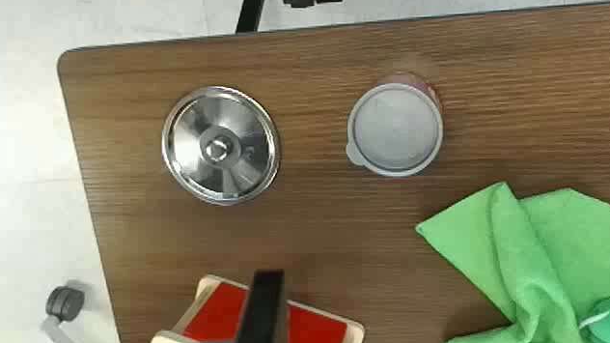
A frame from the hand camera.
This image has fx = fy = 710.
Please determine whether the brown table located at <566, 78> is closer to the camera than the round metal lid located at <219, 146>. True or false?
True.

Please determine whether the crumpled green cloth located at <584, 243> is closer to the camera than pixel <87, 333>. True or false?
True.

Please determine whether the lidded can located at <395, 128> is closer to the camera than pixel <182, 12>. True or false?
True.

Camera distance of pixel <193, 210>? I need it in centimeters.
~62.6 cm.

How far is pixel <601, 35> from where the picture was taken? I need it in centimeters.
~50.1 cm.

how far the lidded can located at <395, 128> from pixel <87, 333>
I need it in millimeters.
~1274 mm.

